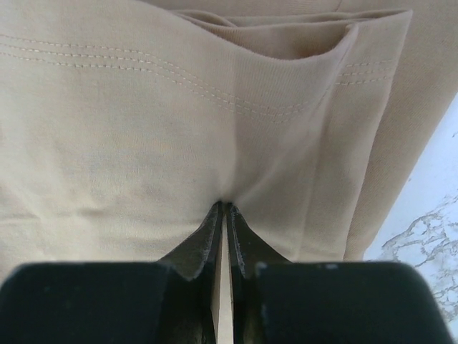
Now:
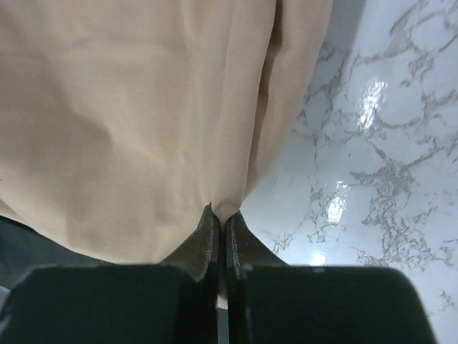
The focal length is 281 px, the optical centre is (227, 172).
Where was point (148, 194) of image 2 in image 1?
out of view
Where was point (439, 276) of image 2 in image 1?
out of view
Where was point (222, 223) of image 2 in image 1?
on the gripper
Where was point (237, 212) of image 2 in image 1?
on the gripper
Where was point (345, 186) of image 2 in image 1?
out of view
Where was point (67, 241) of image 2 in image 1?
out of view
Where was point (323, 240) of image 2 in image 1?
out of view
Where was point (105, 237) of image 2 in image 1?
out of view
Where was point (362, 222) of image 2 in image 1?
out of view
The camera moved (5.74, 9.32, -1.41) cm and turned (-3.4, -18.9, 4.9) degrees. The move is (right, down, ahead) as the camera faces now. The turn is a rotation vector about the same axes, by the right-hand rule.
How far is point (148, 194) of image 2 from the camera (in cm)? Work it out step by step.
Same point in image 1: out of view, so can't triangulate
Estimated depth ≈ 18.0 cm
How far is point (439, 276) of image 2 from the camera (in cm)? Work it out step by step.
Same point in image 1: out of view, so can't triangulate
Estimated depth ≈ 17.4 cm
